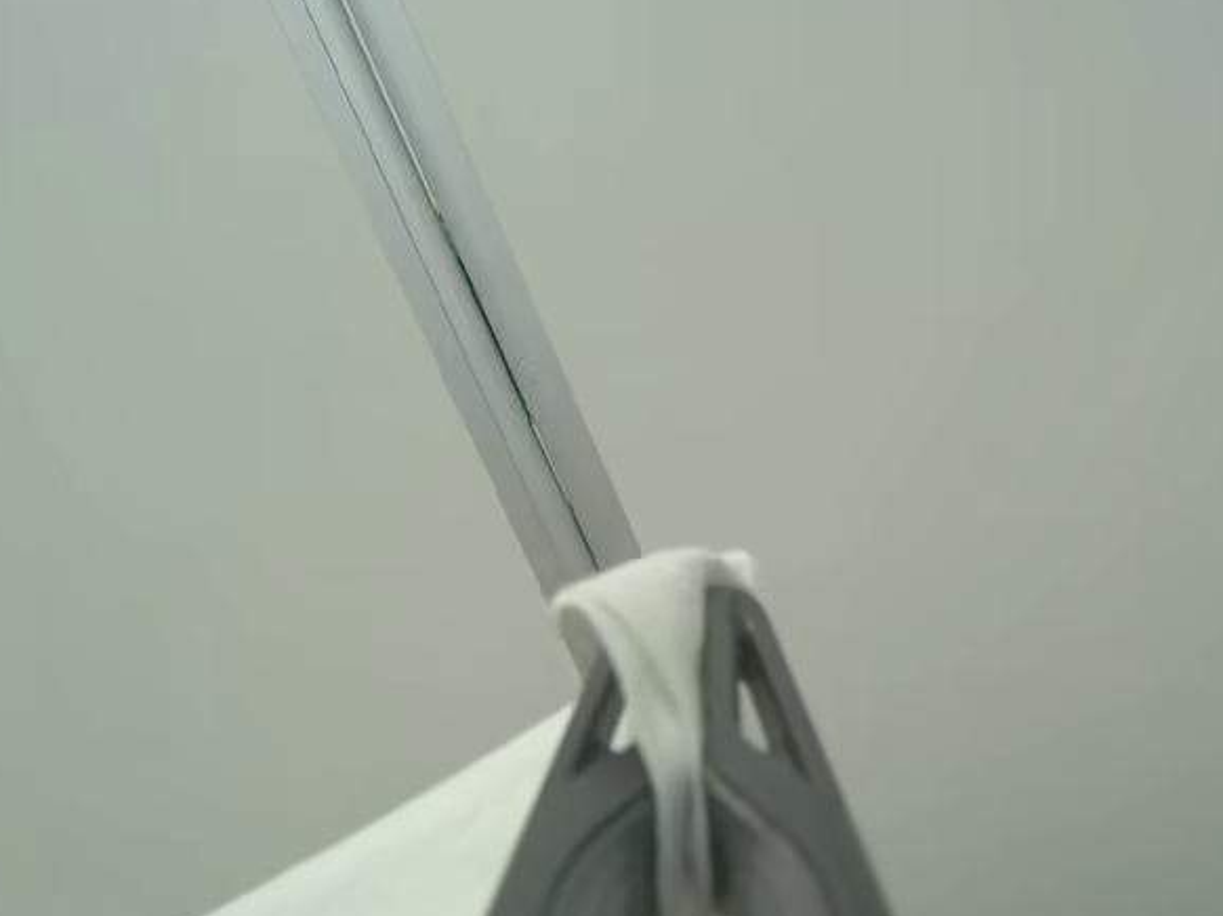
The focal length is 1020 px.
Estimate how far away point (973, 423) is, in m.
0.58
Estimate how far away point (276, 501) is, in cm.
60.8
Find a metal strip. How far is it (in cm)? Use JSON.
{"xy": [415, 225], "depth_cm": 57.8}
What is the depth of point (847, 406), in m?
0.59
